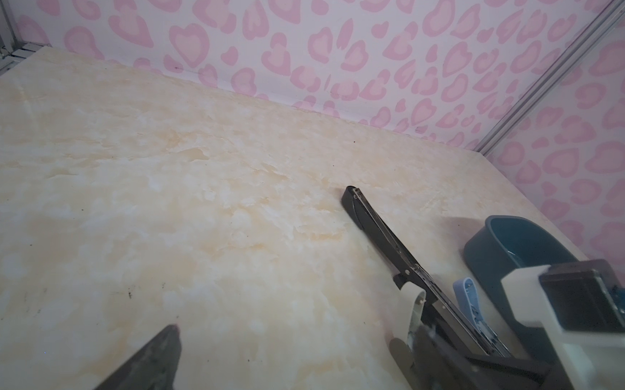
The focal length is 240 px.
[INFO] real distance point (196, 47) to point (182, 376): 53cm
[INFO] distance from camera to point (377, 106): 67cm
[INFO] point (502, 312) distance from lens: 36cm
